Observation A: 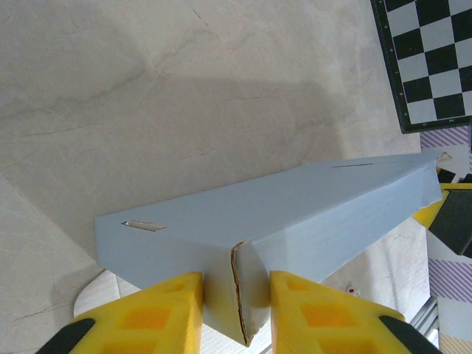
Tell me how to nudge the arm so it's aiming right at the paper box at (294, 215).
24 millimeters right / 8 millimeters up

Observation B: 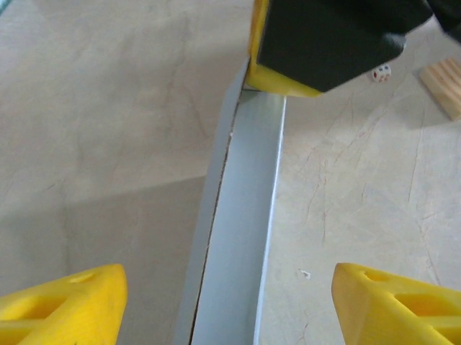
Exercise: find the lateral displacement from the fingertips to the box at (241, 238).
6 millimeters right

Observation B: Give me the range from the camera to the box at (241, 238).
about 122 millimeters

